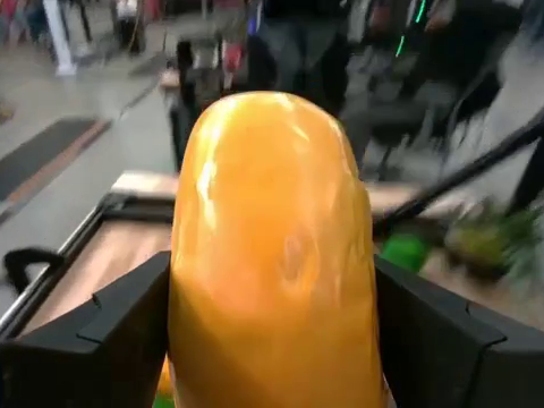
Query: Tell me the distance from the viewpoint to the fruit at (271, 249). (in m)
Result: 0.082m
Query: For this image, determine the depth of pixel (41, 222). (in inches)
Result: 80.1in
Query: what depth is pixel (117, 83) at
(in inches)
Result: 171.0in
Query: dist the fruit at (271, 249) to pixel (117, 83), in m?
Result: 4.896m
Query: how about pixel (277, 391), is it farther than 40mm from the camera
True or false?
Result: true
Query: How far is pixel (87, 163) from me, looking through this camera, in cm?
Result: 264.9cm
